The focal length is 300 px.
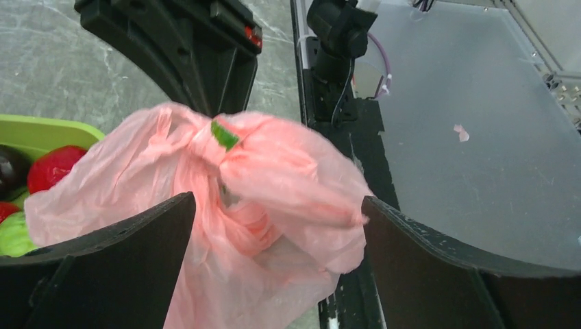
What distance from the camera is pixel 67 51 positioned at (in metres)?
0.480

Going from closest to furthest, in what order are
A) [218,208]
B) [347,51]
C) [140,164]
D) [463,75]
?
[140,164] → [218,208] → [347,51] → [463,75]

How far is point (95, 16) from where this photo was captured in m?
0.159

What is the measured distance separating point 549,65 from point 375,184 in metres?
0.542

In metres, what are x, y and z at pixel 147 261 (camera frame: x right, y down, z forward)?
(-0.048, 0.032, 0.099)

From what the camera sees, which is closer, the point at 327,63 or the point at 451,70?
the point at 327,63

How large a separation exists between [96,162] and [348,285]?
29.3 cm

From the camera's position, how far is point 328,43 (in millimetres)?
413

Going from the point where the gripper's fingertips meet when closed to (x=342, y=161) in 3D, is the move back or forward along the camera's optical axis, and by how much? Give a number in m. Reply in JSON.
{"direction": "forward", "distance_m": 0.035}

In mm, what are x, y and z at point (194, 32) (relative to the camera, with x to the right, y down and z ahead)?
(-60, -83, 183)

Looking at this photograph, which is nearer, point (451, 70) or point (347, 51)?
point (347, 51)

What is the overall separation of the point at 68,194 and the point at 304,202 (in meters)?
0.135

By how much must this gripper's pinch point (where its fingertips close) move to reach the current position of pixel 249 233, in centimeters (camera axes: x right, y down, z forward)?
(-2.1, 2.8, 5.0)

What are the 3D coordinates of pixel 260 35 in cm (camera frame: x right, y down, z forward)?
(-2.2, -9.6, 21.5)

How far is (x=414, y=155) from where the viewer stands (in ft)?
1.498

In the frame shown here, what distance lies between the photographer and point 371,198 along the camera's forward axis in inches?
5.36

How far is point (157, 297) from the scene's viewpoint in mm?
107

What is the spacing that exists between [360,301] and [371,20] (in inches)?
14.28

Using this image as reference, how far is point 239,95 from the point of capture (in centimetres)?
21.8

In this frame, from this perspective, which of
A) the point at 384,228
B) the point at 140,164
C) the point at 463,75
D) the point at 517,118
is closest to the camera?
the point at 384,228

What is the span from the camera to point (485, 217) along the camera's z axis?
16.43 inches

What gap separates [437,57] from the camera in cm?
59.0

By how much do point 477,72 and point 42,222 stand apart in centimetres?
70.0

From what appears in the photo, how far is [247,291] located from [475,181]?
1.300 ft

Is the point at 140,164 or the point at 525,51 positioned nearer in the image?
the point at 140,164

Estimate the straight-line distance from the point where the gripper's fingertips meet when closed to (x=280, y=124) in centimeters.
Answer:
4.3

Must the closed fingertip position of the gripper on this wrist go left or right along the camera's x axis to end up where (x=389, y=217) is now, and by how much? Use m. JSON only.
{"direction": "right", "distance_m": 0.043}
